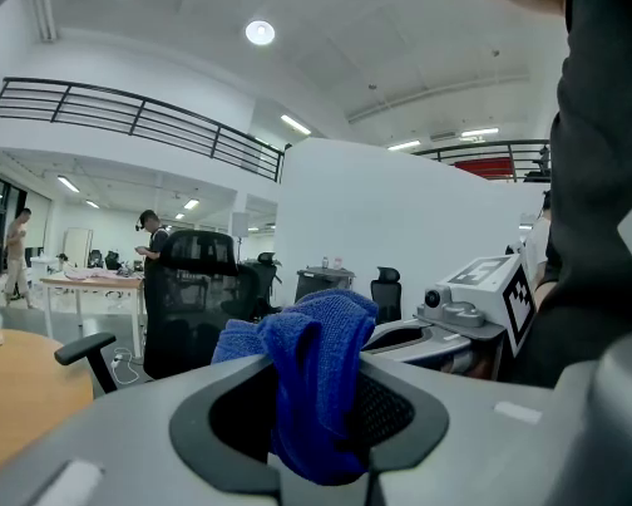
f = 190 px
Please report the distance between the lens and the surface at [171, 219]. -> 590.6cm, roughly.
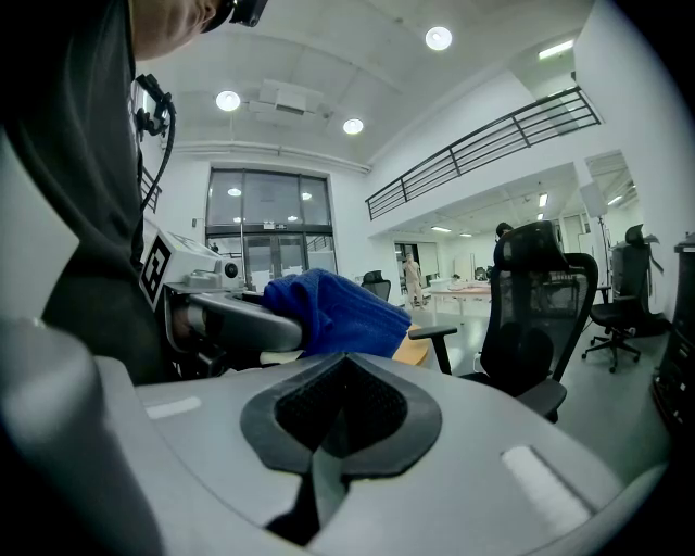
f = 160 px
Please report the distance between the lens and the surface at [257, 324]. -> 11.1cm, roughly.
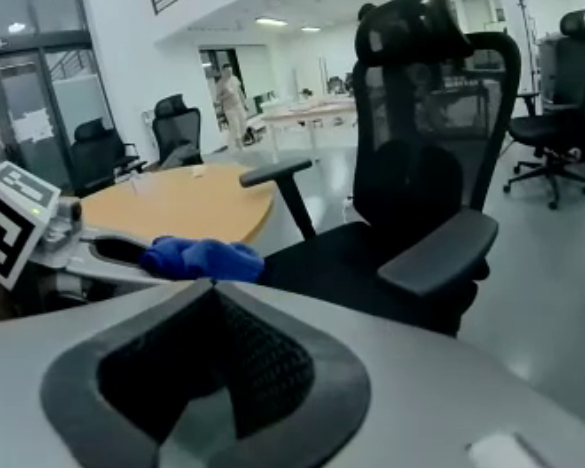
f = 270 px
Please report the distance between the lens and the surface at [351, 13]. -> 491.0cm, roughly.
